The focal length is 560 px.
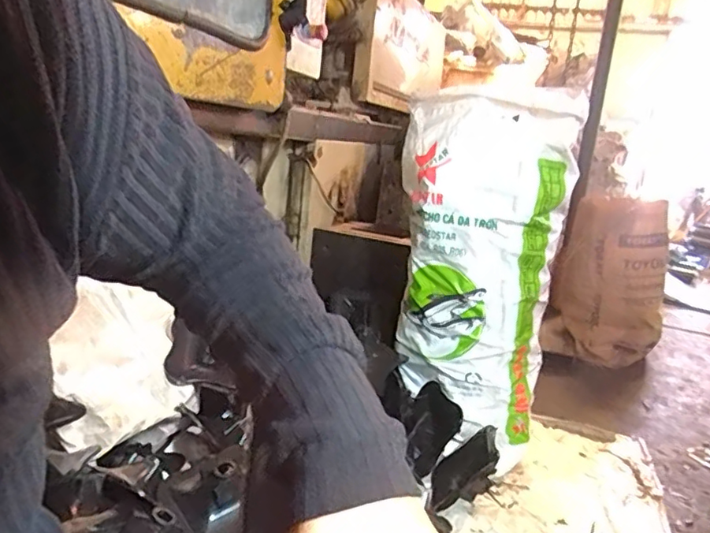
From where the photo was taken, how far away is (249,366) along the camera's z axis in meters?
0.312

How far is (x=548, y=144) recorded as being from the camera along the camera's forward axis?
1167 mm

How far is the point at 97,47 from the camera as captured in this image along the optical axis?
0.745ft

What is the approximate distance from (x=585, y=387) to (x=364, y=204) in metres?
1.040

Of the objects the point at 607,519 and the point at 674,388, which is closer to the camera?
the point at 607,519

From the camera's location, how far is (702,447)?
4.867ft

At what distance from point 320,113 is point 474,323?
834mm

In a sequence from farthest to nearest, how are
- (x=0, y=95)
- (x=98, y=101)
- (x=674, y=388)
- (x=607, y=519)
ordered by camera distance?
(x=674, y=388) > (x=607, y=519) > (x=98, y=101) > (x=0, y=95)

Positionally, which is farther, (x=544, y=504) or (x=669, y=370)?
(x=669, y=370)

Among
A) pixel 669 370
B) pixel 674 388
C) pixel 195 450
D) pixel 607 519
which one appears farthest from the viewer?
pixel 669 370

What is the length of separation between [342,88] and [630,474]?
1718mm

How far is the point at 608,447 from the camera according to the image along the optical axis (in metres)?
1.431

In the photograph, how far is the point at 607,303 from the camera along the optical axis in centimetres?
199.5

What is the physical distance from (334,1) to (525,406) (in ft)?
5.707

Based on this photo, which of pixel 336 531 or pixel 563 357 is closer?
pixel 336 531

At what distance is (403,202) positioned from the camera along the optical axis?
2.114 m

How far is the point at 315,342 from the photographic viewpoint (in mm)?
306

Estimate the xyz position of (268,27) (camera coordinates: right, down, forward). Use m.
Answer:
(-0.197, -0.547, 1.305)

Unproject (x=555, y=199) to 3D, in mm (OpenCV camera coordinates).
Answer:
(457, -151, 1245)

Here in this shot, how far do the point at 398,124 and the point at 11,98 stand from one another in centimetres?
218.0

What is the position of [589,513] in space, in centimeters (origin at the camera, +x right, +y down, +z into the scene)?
(49.6, 52.3, 115.3)

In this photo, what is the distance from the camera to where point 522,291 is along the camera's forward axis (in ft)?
4.159
